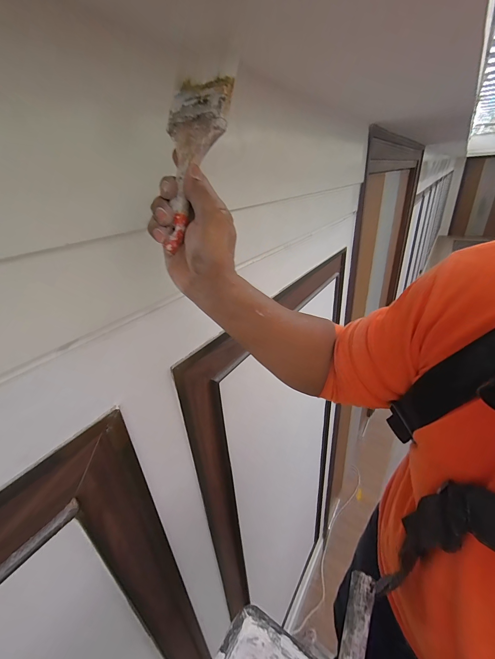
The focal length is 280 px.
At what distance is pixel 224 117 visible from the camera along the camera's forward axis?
0.273 metres

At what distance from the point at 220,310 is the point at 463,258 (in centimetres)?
22.7

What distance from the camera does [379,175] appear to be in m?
1.415

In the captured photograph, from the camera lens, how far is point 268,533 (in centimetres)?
114.7

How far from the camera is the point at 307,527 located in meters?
1.245

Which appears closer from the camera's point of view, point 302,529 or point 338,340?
point 338,340

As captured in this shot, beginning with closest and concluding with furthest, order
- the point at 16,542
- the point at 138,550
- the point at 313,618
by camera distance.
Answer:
the point at 16,542 → the point at 138,550 → the point at 313,618

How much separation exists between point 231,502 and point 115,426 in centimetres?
54.0

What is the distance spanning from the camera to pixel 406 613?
341 mm

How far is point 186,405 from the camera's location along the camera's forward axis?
527 millimetres

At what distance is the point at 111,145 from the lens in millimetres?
423

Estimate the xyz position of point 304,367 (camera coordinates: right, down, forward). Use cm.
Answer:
(7.4, 4.9, 36.5)

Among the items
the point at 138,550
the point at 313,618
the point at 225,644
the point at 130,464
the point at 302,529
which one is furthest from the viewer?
the point at 313,618

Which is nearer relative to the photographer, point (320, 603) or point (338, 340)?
point (338, 340)

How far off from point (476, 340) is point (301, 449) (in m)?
1.256

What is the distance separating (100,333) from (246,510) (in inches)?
42.68

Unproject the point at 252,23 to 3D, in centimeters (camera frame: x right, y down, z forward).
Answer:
(0.7, -44.6, 41.3)

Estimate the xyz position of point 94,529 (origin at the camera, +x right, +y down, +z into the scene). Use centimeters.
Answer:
(-21.7, 28.4, 40.2)

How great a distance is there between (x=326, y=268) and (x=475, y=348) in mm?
873

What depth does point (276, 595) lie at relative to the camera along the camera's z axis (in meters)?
1.051

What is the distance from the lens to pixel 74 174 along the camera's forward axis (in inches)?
17.38

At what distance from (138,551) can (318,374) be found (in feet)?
1.458
